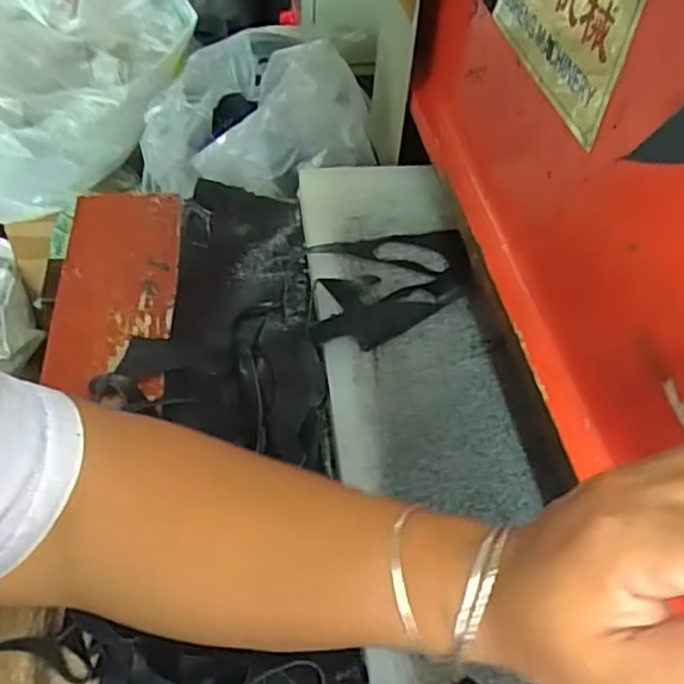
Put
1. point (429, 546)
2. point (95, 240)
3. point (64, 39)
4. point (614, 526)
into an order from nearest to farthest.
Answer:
point (614, 526) → point (429, 546) → point (95, 240) → point (64, 39)

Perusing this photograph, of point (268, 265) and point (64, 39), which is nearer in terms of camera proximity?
point (268, 265)

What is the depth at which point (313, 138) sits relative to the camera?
72.6 centimetres

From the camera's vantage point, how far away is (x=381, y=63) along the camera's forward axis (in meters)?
1.120

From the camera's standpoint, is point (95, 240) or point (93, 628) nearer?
point (93, 628)

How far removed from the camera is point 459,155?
76.9 centimetres

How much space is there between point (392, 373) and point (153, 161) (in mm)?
501

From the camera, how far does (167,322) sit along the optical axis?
615 mm

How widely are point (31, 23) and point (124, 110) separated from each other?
0.174 meters

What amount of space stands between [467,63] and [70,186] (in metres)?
0.774

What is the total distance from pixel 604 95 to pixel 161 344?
0.399 meters

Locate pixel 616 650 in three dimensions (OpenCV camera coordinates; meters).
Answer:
(0.086, 0.097, 0.211)

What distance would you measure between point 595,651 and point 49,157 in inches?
43.36

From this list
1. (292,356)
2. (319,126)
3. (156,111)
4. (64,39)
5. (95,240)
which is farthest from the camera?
(64,39)

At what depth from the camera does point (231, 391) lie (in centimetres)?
58.9

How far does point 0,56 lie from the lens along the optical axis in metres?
0.991

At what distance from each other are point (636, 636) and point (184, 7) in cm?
114.5

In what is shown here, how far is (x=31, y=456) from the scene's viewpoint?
0.277 metres

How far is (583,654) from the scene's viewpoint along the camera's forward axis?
0.215 m

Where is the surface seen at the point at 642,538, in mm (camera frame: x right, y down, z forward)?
(93, 61, 208)

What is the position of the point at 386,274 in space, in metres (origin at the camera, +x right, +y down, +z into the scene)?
(0.043, -0.064, 0.642)

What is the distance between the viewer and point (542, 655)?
0.225 meters

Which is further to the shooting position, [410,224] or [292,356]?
[410,224]
